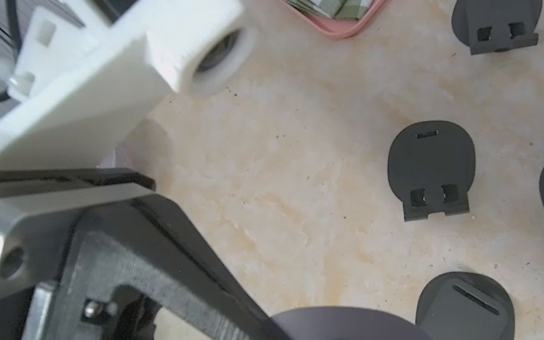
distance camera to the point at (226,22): 5 inches
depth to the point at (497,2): 16 inches
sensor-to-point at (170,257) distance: 5 inches
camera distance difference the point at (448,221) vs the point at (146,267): 10 inches
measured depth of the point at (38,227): 5 inches
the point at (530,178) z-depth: 14 inches
